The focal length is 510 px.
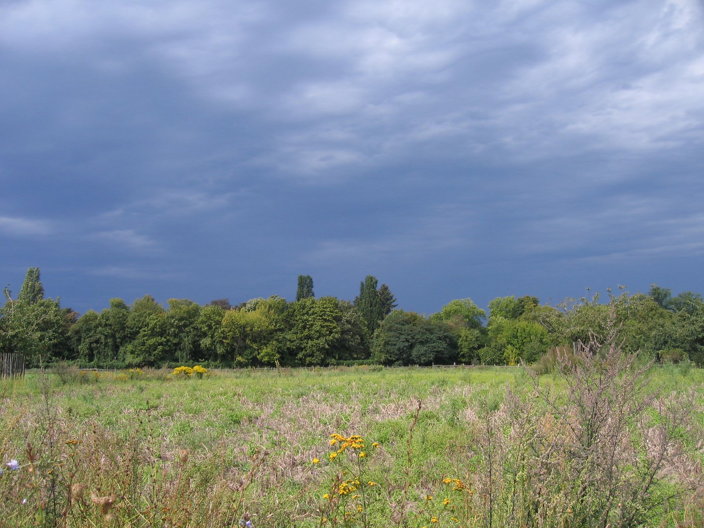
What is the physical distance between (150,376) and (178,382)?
18.6 feet

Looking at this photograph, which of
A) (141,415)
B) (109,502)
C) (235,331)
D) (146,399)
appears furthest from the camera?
(235,331)

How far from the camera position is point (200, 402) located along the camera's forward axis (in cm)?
1207

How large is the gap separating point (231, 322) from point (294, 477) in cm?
5708

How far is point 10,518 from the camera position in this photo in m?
3.24

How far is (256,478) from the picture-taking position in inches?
247

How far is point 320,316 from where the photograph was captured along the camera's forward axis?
63.8 m

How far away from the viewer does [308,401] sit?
11.7 meters

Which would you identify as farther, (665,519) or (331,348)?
(331,348)

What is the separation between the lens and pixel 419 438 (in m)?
8.02

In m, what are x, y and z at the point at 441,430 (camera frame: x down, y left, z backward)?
(2.73, -1.47, -8.36)

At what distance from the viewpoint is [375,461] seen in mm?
7098

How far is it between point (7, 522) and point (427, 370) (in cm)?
2381

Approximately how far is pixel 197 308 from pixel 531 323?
4451 centimetres

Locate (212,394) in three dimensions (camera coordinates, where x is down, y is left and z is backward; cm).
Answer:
(347, 371, -1361)

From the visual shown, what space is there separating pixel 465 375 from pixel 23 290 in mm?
64154

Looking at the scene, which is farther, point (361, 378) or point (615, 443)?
point (361, 378)

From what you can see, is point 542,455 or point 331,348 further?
point 331,348

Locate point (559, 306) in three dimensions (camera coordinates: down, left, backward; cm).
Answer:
(301, -1473, -3616)

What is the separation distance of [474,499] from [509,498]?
11.4 inches

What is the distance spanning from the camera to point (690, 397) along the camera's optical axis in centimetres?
534

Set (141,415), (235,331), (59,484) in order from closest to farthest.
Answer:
(59,484) → (141,415) → (235,331)

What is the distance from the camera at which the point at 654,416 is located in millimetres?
9352
